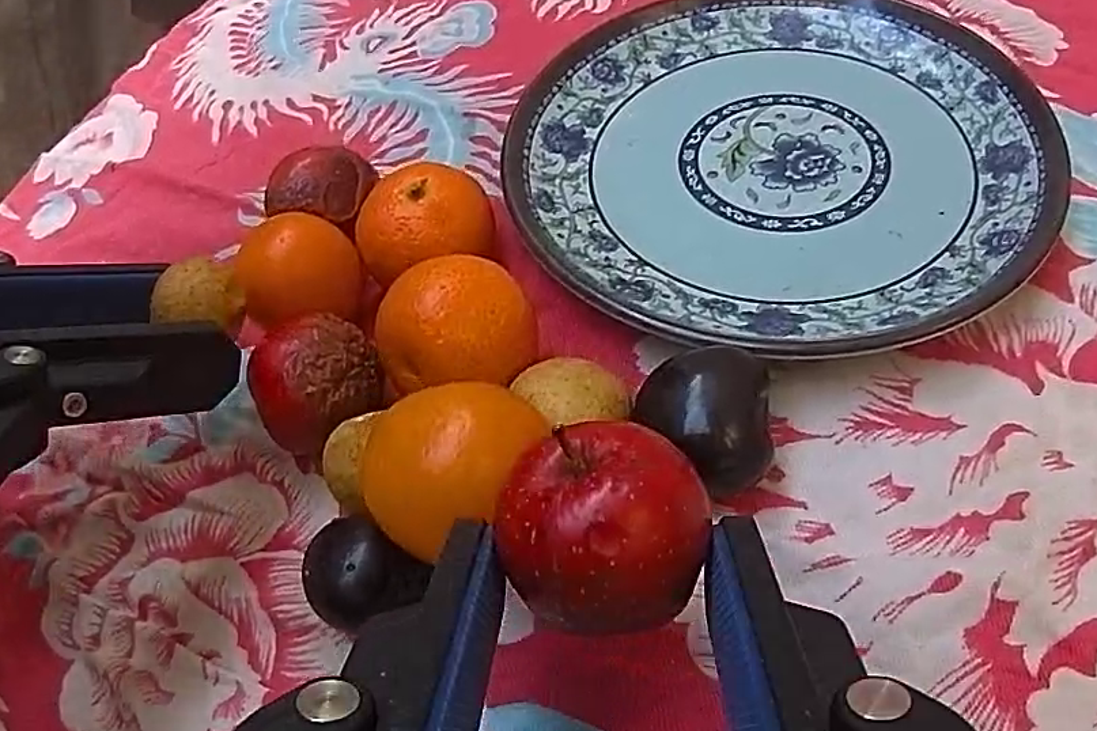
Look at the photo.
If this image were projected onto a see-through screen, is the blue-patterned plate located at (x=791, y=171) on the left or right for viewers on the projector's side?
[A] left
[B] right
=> B
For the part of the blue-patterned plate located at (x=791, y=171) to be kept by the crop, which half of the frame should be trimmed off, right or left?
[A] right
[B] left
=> B
